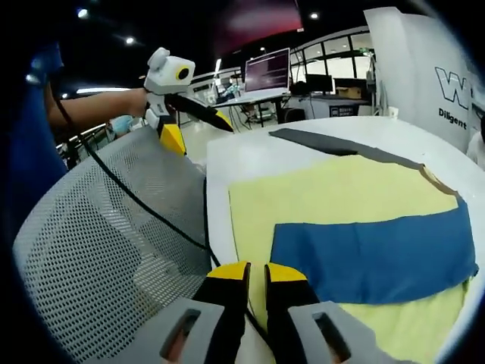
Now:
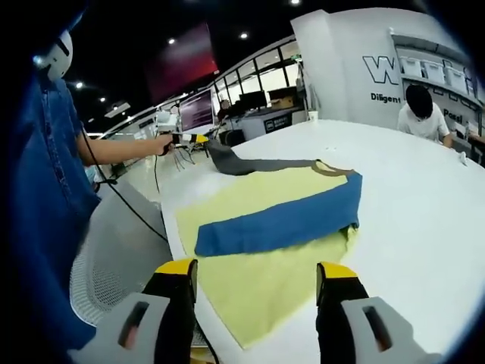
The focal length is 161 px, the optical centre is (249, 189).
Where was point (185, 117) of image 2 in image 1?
[251, 76]
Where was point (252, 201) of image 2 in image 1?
[362, 201]
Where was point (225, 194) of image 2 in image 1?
[314, 177]
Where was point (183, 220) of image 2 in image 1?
[236, 204]
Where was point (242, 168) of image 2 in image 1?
[332, 147]
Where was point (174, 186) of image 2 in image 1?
[228, 149]
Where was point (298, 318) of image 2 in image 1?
out of view
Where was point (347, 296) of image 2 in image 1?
on the gripper
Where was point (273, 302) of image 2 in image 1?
out of view
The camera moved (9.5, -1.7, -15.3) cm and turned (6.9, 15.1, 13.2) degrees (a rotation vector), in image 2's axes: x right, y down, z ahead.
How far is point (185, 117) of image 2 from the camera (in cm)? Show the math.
In image 1: (251, 76)
Lens distortion: too large to triangulate
Estimated depth: about 93.5 cm
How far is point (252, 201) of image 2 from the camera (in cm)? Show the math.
In image 1: (362, 201)
Lens distortion: too large to triangulate
Estimated depth: about 36.2 cm
